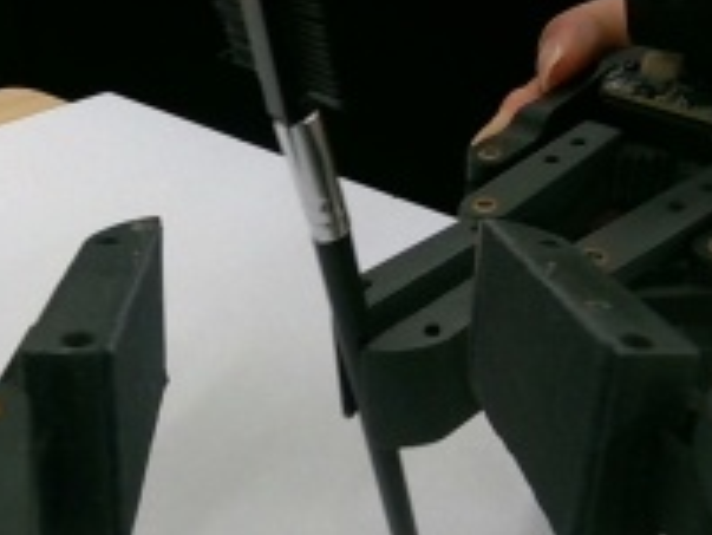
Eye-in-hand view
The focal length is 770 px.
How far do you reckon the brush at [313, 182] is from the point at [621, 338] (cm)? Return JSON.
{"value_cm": 4.8}

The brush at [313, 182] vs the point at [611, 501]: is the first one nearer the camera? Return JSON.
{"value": false}

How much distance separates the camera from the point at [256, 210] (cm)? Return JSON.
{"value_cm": 46.8}

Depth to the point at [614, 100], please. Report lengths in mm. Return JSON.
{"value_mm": 186}

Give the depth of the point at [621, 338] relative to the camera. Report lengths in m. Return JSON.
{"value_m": 0.076}

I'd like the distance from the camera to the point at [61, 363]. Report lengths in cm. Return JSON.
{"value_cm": 7.0}

